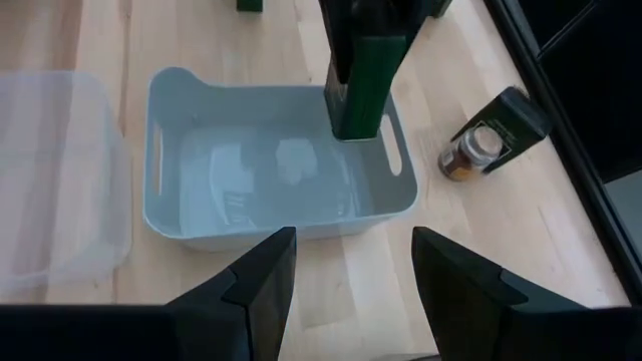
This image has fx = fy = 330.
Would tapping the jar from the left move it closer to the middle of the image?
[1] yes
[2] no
2
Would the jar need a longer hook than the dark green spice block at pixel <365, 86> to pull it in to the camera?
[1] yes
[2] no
1
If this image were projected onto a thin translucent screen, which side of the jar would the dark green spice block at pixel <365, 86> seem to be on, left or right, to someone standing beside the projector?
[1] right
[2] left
2
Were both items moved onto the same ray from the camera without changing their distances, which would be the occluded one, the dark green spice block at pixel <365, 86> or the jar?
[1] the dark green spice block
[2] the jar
2
